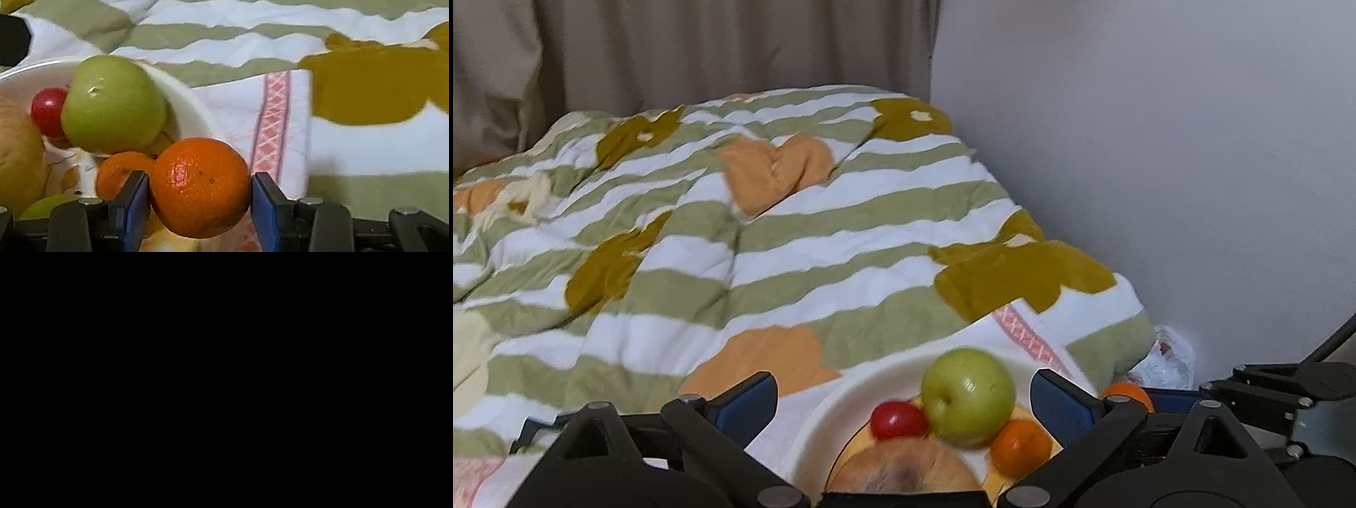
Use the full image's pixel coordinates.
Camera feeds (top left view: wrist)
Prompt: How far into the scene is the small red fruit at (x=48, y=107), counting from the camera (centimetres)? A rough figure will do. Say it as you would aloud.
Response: Twenty-five centimetres.

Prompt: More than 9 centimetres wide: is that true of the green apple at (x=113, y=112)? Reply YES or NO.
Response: NO.

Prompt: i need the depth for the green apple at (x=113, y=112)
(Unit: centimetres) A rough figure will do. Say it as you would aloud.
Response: Twenty-one centimetres.

